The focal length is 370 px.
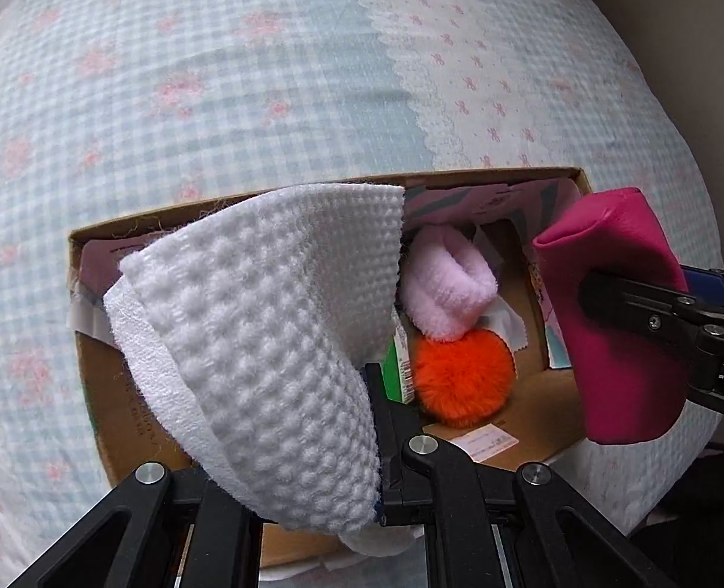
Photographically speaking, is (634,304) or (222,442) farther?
(634,304)

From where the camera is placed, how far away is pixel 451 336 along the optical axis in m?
0.24

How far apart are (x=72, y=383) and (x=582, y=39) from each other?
86.4 cm

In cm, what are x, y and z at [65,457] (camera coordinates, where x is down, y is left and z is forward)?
(13.3, 23.3, 20.1)

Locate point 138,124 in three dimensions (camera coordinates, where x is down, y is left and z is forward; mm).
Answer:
(-154, 201, 266)

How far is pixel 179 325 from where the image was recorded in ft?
0.16

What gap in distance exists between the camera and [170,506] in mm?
65

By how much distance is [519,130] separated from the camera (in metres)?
0.37

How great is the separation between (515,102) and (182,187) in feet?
1.24

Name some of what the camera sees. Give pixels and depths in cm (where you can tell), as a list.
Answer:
- open cardboard box [553,407]: 23.2 cm
- lilac fluffy roll [448,291]: 23.5 cm
- green carton [397,372]: 23.5 cm
- white waffle-weave cloth [260,345]
- orange pom-pom [463,378]: 23.5 cm

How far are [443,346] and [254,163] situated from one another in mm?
208

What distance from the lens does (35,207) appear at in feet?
0.75

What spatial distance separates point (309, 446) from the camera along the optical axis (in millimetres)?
66

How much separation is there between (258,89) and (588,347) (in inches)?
13.03

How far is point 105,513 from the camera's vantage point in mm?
54

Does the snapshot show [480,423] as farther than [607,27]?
No

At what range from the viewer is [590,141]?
39.8 centimetres

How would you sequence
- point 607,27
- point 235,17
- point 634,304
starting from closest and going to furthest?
point 634,304
point 235,17
point 607,27
